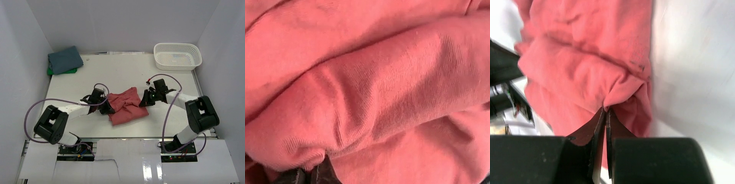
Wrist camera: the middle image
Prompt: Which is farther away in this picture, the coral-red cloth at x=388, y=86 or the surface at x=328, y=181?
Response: The more distant is the coral-red cloth at x=388, y=86.

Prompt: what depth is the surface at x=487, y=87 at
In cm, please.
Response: Close to 16.8 cm.

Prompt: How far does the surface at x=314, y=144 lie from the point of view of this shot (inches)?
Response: I'd say 4.6 in.

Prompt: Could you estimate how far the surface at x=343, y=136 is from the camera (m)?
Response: The depth is 0.125 m.

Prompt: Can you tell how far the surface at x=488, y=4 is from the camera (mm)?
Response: Around 211 mm.

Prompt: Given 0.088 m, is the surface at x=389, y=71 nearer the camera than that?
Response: no

